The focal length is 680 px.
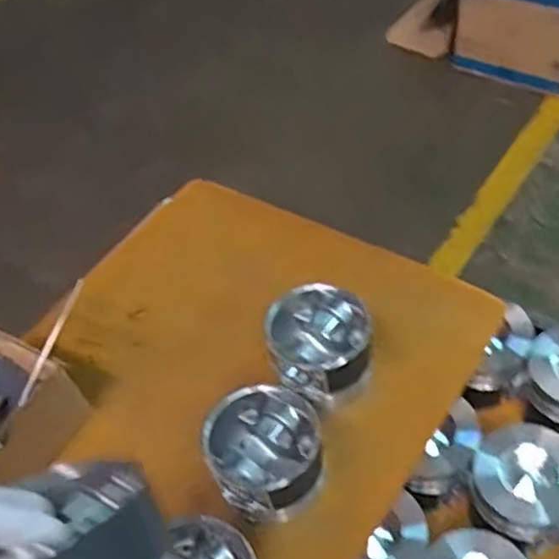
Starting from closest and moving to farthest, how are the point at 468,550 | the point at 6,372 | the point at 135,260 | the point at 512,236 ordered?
the point at 468,550, the point at 6,372, the point at 135,260, the point at 512,236

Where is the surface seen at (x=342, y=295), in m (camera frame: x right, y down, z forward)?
(0.069, 0.018, 0.742)

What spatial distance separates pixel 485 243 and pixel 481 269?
9.4 cm

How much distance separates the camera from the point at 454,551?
636mm

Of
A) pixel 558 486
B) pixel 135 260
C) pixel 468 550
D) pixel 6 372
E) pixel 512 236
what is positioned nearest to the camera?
pixel 468 550

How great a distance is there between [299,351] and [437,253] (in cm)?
118.2

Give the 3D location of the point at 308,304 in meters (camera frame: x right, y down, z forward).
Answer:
(0.033, 0.028, 0.762)

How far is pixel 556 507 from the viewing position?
0.69 metres

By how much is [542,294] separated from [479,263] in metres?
0.18

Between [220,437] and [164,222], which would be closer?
[220,437]

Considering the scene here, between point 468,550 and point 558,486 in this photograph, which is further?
point 558,486

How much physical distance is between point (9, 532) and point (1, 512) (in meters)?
0.01

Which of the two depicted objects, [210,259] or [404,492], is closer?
[404,492]

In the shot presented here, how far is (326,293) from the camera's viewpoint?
0.74m

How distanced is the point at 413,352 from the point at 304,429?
21.7 centimetres

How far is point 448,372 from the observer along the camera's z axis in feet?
2.52

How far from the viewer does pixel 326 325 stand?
76.5 centimetres

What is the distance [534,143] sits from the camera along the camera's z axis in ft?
6.75

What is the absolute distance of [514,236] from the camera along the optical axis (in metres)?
1.86

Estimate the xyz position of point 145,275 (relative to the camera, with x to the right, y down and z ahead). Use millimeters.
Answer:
(-190, -4, 991)

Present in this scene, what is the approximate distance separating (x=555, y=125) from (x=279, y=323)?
167.3 centimetres

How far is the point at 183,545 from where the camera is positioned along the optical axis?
1.991ft

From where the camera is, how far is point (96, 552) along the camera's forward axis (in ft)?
1.20
